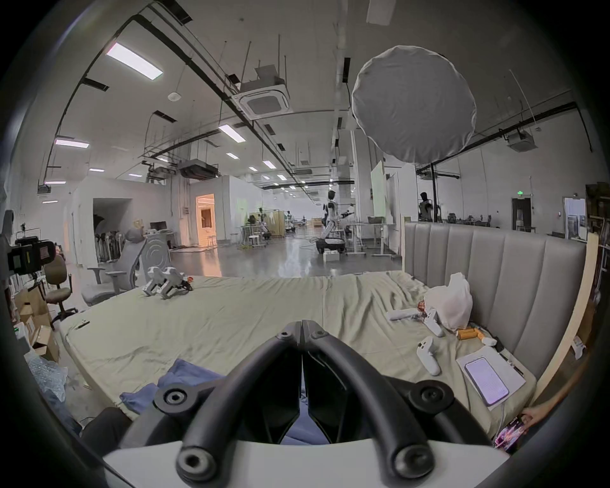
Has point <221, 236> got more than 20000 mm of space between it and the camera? no
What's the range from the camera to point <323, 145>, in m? Roughly 7.688 m.
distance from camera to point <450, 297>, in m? Point <450, 297> sits about 0.471 m away.
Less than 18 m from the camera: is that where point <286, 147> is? yes
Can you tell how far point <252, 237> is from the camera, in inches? 228.2 in from the camera.
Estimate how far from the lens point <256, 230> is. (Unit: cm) It's about 678.0 cm away.
